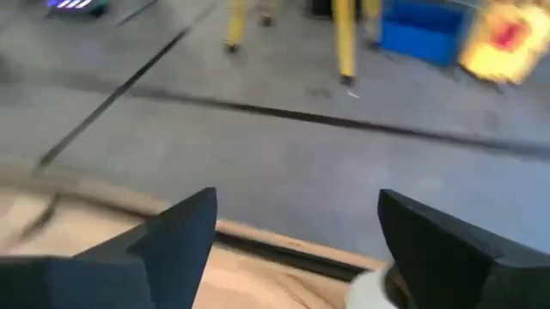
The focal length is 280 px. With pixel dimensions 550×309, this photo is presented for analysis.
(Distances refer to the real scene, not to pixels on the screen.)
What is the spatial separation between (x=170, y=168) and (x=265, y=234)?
1086 millimetres

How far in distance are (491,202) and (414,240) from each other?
48.94 inches

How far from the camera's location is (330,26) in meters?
2.299

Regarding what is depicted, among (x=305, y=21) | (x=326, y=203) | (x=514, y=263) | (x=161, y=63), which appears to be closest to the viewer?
(x=514, y=263)

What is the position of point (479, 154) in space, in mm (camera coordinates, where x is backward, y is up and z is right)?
(-1193, -6, 886)

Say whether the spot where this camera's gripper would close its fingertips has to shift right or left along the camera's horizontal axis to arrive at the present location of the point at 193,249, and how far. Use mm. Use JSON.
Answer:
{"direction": "left", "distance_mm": 34}

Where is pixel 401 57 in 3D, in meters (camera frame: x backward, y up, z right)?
(-1.763, 0.608, 0.814)

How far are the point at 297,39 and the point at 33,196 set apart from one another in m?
2.023

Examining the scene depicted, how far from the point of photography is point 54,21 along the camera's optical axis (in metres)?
2.731

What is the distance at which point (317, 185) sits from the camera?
1239 millimetres

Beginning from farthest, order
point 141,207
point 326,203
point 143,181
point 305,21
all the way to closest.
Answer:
point 305,21 > point 143,181 > point 326,203 > point 141,207

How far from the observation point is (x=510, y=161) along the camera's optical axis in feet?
3.792

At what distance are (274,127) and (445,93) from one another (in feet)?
3.097

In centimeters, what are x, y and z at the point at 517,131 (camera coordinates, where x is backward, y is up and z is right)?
(-127.7, 9.6, 112.8)

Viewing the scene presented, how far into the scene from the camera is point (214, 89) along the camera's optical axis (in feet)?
6.074

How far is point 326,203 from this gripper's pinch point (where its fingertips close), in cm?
110.6

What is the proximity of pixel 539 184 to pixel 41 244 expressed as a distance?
60.94 inches

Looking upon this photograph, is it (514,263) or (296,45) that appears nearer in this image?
(514,263)

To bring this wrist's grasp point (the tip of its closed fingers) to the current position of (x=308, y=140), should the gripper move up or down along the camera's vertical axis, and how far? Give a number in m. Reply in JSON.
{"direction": "up", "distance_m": 0.081}

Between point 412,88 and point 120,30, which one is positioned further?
point 120,30

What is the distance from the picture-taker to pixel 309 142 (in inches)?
55.49

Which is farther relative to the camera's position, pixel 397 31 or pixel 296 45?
pixel 296 45

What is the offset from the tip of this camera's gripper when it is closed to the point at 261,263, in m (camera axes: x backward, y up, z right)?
(-0.310, -0.148, -0.029)

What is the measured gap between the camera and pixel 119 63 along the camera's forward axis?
7.196ft

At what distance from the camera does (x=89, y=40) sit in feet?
8.172

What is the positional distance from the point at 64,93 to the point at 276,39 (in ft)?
5.260

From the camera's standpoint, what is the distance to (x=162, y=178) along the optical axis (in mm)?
1367
